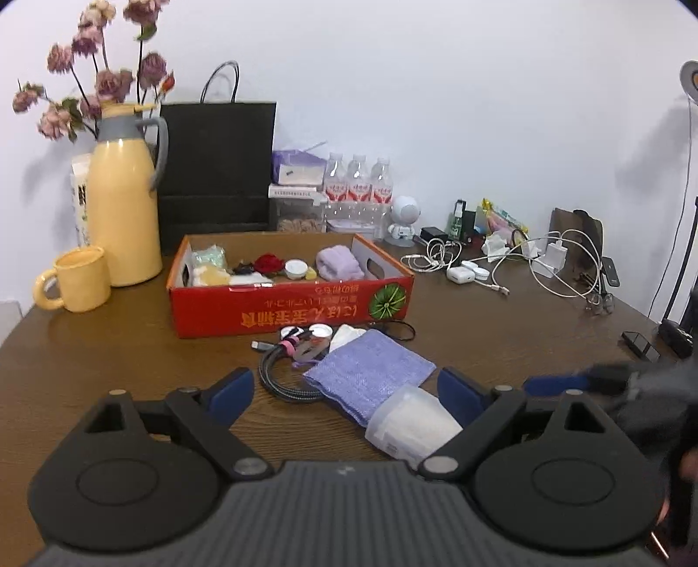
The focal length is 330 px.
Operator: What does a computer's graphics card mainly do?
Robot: Renders images for the display
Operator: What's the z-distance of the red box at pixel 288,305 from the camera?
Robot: ~396 millimetres
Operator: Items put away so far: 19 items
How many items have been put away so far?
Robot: So far, 19 items have been put away.
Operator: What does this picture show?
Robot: It shows a cluttered brown table against a pale wall, seen past the black and blue parts of a gripper.
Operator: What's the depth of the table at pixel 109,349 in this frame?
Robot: ~320 millimetres
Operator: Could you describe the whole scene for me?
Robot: A brown table holds a red box of small items, with a yellow pitcher, a yellow mug, a black paper bag and water bottles around it. White cables and chargers are tangled on the right, and a purple cloth and a clear plastic container lie nearer the camera. Dried-looking pink flowers stand at the left against a plain pale wall.
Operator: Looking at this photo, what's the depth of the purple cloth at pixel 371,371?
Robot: ~334 millimetres
